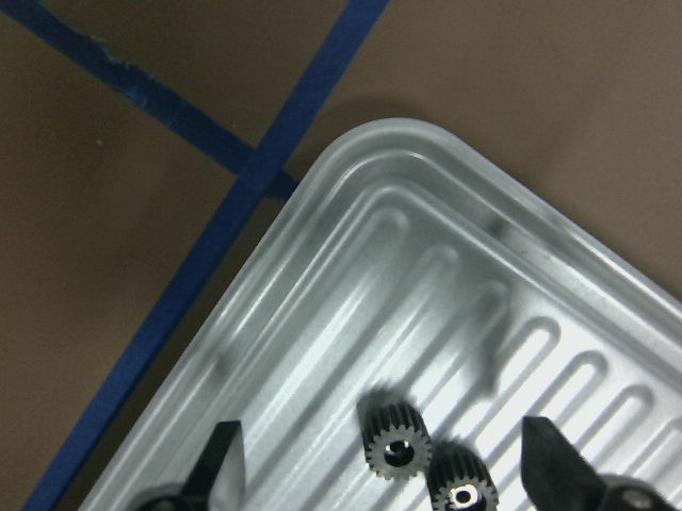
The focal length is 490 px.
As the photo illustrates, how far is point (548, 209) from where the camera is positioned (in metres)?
0.149

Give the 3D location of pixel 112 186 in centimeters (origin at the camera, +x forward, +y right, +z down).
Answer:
(15.6, -7.4, -2.1)

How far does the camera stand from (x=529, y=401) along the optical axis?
16.4 centimetres

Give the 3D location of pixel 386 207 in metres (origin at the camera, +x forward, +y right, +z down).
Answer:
(0.153, 0.012, -0.014)

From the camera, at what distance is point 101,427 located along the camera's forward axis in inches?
6.70

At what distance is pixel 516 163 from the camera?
152 millimetres

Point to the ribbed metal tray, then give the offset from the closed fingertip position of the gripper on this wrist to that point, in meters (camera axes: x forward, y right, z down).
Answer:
(352,265), offset (-0.003, -0.009, -0.056)

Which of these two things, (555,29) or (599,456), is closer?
(555,29)

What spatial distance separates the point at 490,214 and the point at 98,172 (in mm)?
124

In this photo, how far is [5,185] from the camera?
156 mm

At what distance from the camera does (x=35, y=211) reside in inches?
6.18

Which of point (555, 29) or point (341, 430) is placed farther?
point (341, 430)

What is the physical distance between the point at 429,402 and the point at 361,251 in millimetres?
56

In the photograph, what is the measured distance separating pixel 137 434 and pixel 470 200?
128 millimetres

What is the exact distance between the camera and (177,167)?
0.506ft

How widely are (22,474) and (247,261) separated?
0.385 ft

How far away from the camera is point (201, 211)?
15.7 cm
